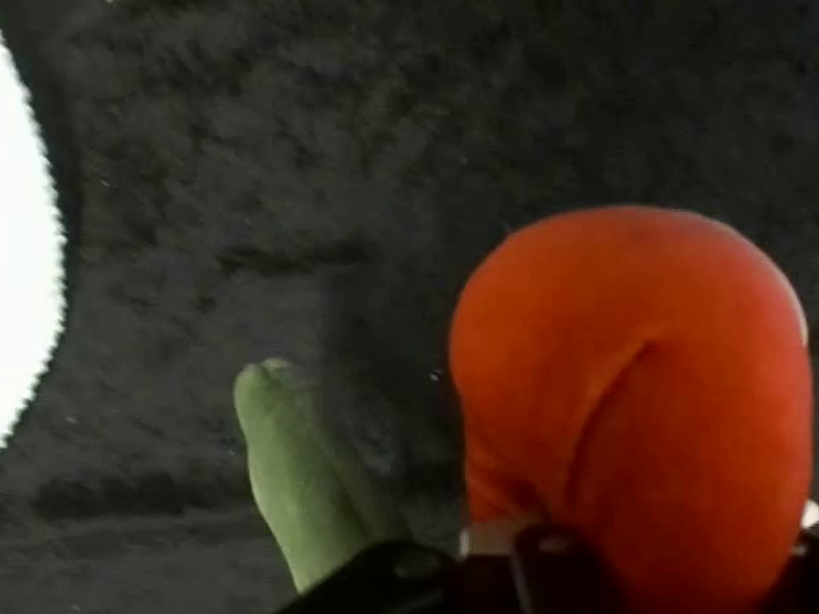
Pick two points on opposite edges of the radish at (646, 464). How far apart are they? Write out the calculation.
Actual size ≈ 4.9 cm
Opposite edges: (464, 464), (812, 464)
Size in pixels = 812 - 464 = 348 px
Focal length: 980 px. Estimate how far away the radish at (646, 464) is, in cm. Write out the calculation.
Distance from the camera = focal length * actual size / size in pixels = 980 * 4.9 / 348 = 13.8 cm
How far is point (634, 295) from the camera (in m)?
0.129
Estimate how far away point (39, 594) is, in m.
0.345
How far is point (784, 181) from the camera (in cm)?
31.1
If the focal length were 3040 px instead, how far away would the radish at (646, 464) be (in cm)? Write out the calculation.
Distance from the camera = focal length * actual size / size in pixels = 3040 * 4.9 / 348 = 42.8 cm
